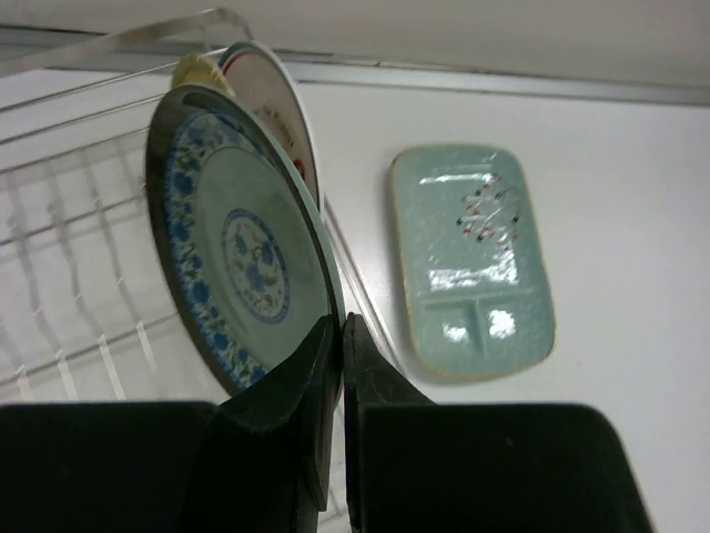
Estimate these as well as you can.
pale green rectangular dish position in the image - (472,261)
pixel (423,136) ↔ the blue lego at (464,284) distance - blue lego not visible
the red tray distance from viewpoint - red tray not found
